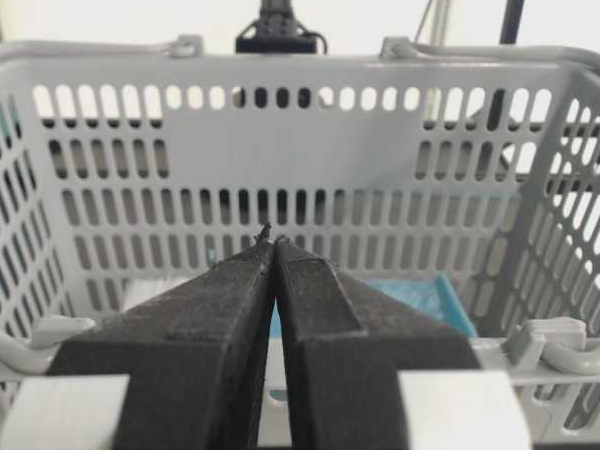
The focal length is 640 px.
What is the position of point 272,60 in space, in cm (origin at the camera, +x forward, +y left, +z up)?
(46.2, 2.0, 11.9)

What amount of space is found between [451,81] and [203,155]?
0.655 feet

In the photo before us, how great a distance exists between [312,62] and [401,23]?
66.7cm

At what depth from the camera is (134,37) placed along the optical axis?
3.538ft

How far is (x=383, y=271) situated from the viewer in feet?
1.886

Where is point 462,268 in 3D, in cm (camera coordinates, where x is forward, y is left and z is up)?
(58.0, -14.7, -3.9)

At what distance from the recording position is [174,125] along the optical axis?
0.496 metres

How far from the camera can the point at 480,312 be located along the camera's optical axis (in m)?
0.596

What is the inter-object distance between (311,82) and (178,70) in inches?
3.88

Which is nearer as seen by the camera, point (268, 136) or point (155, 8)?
point (268, 136)

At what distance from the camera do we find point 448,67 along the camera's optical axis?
46.7 centimetres

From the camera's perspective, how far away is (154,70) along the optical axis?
466 millimetres

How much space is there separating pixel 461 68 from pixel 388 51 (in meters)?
0.056

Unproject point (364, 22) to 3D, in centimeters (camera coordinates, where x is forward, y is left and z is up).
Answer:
(107.1, -10.8, 34.0)

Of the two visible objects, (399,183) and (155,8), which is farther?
(155,8)

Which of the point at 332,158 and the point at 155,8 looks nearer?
the point at 332,158

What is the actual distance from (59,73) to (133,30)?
65.5cm

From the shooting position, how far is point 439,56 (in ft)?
1.567

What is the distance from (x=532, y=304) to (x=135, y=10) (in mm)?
830

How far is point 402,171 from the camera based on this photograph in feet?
1.723

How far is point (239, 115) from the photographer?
1.621 ft
